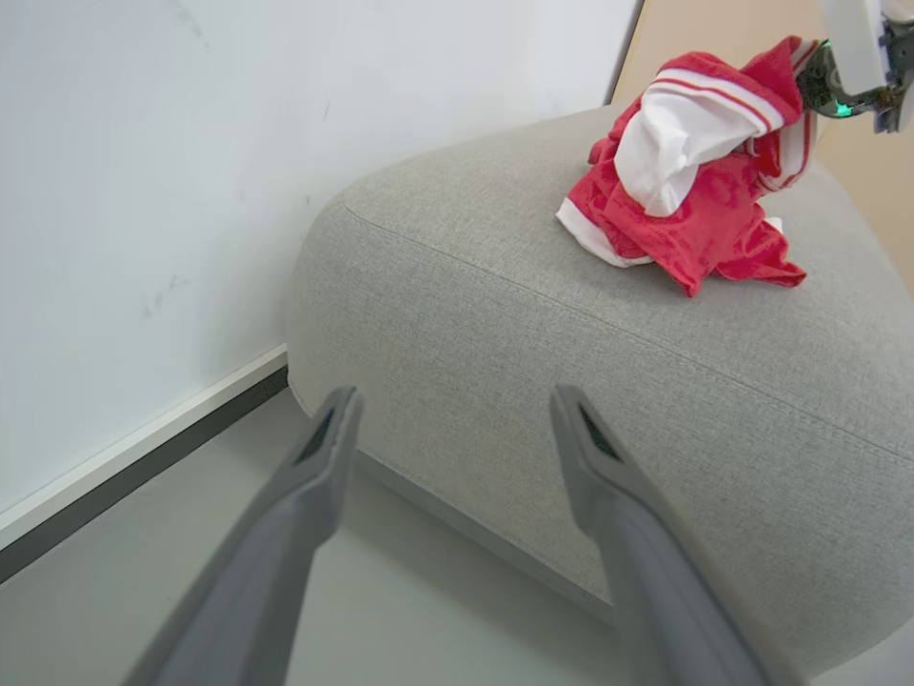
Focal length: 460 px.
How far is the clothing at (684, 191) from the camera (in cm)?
29.7
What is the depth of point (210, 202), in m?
0.44
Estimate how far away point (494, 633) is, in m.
0.45
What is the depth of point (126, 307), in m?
0.41
